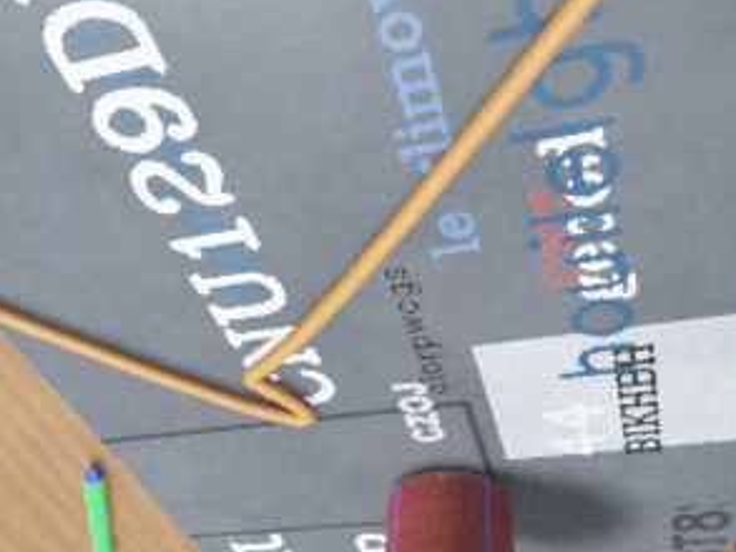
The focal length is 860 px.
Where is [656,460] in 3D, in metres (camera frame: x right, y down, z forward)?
(0.114, 0.073, 0.339)

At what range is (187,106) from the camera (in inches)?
9.16

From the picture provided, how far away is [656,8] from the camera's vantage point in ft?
0.667

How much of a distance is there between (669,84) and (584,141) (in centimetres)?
2.6

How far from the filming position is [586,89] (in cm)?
22.0

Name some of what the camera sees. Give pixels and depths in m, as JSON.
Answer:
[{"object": "pen", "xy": [99, 523], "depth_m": 0.397}]

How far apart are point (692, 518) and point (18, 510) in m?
0.312

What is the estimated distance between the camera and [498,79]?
8.66 inches

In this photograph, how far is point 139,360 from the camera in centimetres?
31.1

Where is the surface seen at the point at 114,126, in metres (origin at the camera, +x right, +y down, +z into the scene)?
(-0.070, -0.041, 0.239)

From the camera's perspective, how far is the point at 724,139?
22.8 centimetres

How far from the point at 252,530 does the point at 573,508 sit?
15.1 centimetres

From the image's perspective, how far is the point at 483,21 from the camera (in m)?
0.209

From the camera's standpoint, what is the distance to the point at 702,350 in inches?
11.37
